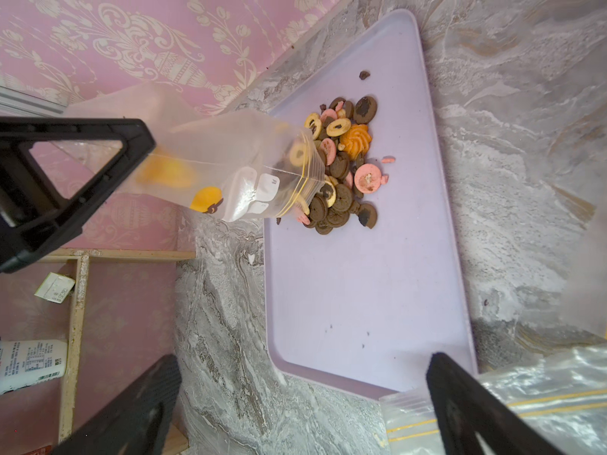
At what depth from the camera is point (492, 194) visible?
21.4cm

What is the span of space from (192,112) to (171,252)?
49.4cm

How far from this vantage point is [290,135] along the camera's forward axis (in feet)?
0.79

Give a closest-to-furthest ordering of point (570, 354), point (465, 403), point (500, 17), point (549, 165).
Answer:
1. point (465, 403)
2. point (570, 354)
3. point (549, 165)
4. point (500, 17)

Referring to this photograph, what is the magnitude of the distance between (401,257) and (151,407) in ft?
0.77

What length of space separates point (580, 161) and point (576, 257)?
62 millimetres

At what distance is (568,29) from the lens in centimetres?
18.9

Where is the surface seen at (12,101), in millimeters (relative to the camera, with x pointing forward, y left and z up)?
(553, 648, 261)

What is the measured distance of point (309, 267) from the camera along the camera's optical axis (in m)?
0.35

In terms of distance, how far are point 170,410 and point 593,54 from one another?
318 mm

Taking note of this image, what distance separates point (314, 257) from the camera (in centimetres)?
34.5

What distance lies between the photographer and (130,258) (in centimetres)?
54.3

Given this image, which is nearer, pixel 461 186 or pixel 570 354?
pixel 570 354

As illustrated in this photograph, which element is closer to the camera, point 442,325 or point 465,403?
point 465,403

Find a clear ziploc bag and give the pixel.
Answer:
[234, 165]

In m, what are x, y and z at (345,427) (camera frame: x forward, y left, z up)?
(0.294, -0.047, -0.211)

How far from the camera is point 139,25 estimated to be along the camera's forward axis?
0.41m

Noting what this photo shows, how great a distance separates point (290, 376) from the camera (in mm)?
362
